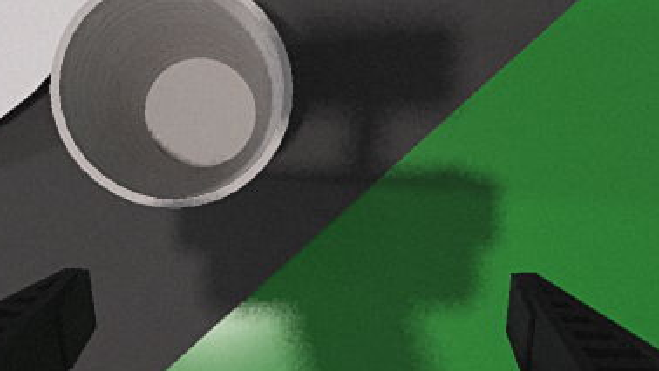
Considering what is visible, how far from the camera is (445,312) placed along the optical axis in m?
0.355

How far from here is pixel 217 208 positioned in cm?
34.6

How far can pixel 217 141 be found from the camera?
34.1cm

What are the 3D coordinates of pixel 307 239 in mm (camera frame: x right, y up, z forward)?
(-10, -26, 349)

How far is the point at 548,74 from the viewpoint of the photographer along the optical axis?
14.08 inches

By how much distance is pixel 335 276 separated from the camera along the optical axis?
351mm

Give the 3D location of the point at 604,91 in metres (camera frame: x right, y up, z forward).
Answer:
(0.135, 0.046, 0.360)

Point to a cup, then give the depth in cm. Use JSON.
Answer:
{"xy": [171, 87], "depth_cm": 33.9}

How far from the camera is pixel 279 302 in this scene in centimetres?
34.9

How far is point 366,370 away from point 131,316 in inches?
4.47

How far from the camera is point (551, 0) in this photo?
1.169 feet

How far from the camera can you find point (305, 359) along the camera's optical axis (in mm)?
350
